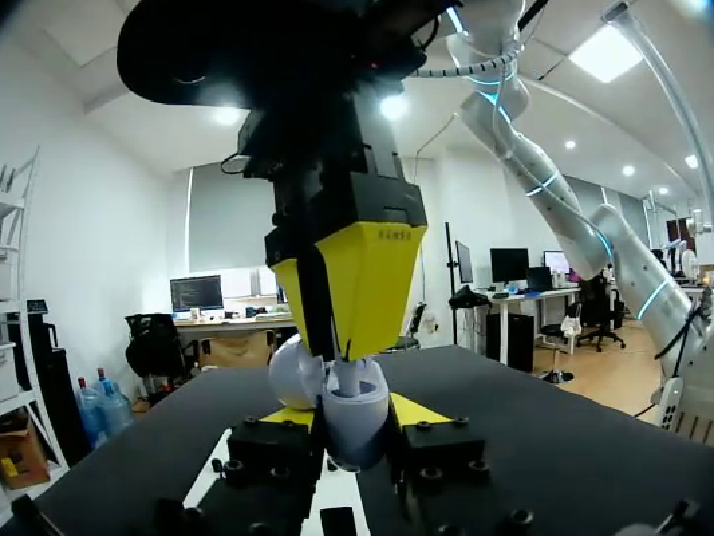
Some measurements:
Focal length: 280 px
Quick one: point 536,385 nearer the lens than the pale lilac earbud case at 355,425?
No
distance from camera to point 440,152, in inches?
121.2 in
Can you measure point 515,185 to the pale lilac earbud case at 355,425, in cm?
384.9 cm
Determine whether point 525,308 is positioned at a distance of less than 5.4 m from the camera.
Yes
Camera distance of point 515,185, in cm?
313.7 cm
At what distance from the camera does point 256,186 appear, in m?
2.902 m
